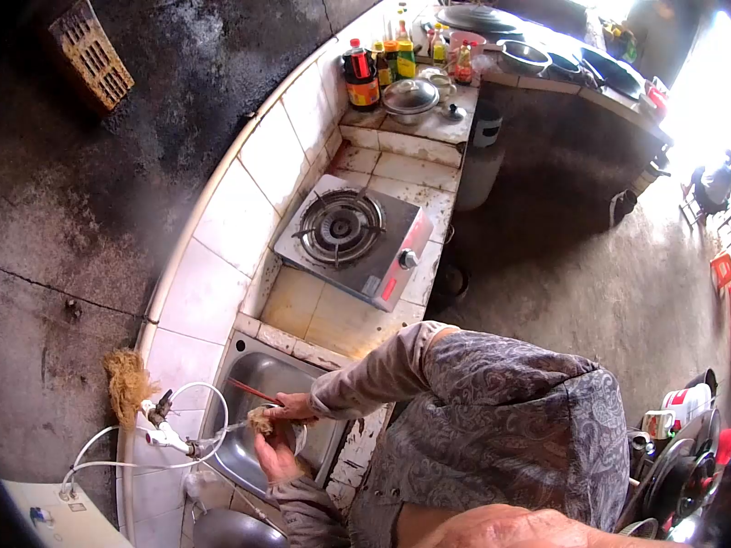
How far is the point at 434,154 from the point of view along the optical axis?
0.884 meters

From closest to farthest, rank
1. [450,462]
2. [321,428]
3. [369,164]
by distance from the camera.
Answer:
[450,462]
[321,428]
[369,164]

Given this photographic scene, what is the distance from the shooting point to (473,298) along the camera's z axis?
4.421 feet

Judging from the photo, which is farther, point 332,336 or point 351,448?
point 332,336

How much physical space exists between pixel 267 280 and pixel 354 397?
0.511 meters

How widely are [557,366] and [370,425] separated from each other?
1.657 feet

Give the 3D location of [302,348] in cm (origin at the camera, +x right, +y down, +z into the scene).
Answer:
(-15.1, 17.9, 65.0)

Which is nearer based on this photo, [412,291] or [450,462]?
[450,462]

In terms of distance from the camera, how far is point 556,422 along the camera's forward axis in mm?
126

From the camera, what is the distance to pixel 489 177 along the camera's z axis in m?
1.277

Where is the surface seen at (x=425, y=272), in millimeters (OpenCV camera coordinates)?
(169, -3, 790)

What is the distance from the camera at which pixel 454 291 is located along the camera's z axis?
52.38 inches

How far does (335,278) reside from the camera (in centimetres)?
71.5

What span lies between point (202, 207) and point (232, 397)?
1.913 ft

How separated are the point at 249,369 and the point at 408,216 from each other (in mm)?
626

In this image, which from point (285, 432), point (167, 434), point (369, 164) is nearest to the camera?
point (167, 434)

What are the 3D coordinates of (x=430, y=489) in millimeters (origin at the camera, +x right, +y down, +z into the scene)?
(52, 183, 183)

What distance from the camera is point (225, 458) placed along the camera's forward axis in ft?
1.928

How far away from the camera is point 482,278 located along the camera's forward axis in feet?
4.429

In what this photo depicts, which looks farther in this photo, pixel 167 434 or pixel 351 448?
pixel 351 448

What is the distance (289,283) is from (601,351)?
5.477 feet

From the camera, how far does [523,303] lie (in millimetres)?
1339

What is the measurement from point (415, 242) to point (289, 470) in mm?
625
